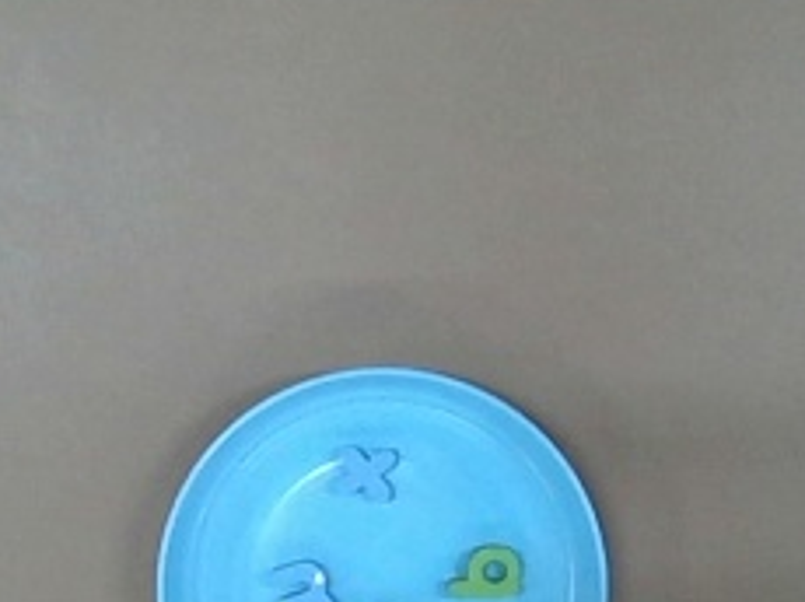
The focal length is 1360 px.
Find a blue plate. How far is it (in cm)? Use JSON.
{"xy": [383, 547], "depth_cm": 62.2}
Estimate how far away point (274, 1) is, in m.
0.598
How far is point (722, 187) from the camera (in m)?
0.611
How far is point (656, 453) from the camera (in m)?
0.624
